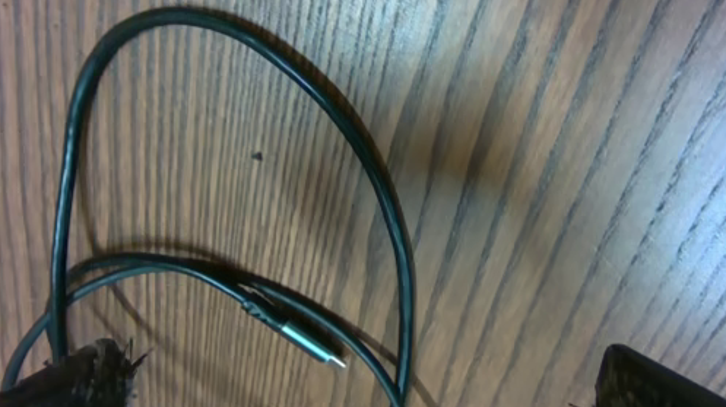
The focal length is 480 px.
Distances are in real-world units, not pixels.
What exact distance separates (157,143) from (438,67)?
98mm

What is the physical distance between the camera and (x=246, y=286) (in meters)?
0.175

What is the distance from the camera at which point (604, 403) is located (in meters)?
0.094

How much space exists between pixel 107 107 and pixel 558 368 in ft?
0.574

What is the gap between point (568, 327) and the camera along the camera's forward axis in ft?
0.489

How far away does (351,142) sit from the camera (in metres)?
0.138

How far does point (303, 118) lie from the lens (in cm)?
14.4

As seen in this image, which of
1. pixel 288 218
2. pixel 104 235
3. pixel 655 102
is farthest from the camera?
pixel 104 235

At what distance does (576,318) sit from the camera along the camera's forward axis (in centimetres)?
14.7

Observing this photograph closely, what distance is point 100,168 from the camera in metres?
0.172

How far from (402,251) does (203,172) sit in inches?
2.84

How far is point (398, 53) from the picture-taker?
0.129 m

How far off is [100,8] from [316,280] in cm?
11.2

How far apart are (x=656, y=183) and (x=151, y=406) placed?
225 mm

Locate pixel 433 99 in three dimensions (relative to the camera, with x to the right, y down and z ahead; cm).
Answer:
(2.0, -2.9, 13.1)

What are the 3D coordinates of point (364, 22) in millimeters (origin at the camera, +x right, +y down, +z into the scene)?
(0, -49, 128)

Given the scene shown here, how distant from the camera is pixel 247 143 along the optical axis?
15.2 centimetres

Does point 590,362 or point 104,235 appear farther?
point 104,235

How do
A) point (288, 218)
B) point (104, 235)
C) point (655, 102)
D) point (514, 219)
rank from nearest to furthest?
point (655, 102) < point (514, 219) < point (288, 218) < point (104, 235)

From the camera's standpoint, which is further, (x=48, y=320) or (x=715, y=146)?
(x=48, y=320)

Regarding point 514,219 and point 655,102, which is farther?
point 514,219

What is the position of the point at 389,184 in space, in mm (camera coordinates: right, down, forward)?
(8, -6, 145)

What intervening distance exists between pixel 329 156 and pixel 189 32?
56 millimetres
